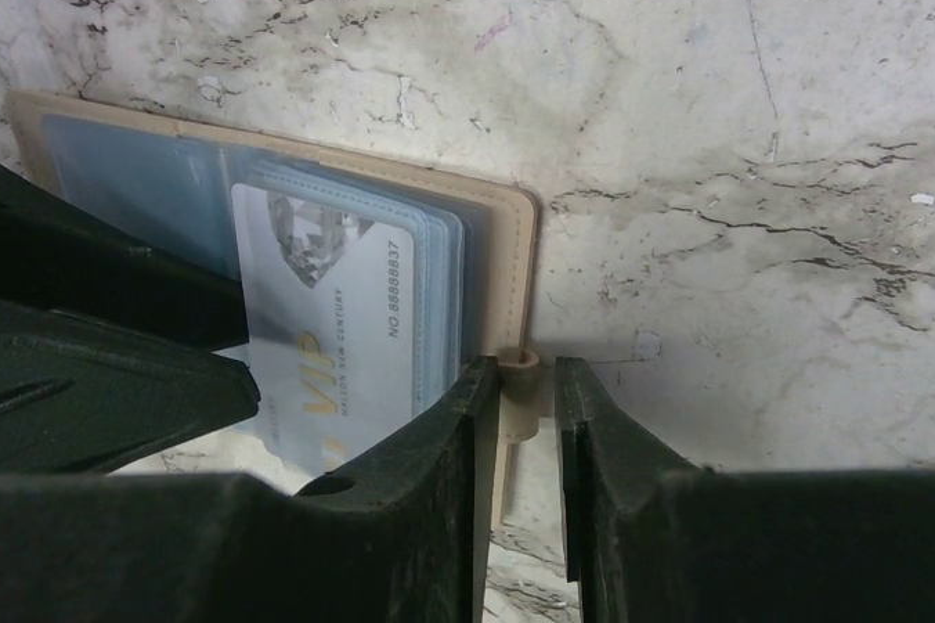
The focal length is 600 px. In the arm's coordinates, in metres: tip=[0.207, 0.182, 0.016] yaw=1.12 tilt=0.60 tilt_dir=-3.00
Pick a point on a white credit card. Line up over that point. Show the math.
White credit card: at (325, 259)
Going straight down, the gripper lands at: (528, 368)
Offset right in the picture ~ -0.048 m
Offset up in the picture ~ 0.027 m
Picture right, in the arm's axes = (cos(yaw), sin(yaw)) = (cos(1.12), sin(1.12)) = (0.436, 0.900)
Picture up, in the arm's axes = (-sin(yaw), cos(yaw)) = (-0.900, 0.436)
Move = offset right * picture right + offset up * picture up = -0.048 * (0.436, 0.900) + 0.027 * (-0.900, 0.436) = (-0.045, -0.031) m
New position = tip + move = (0.207, 0.182) + (-0.045, -0.031) = (0.162, 0.151) m
Length of the move = sqrt((-0.045)**2 + (-0.031)**2) = 0.055 m
Lined up before the move (within 0.02 m)? 0.055 >= 0.02, so no
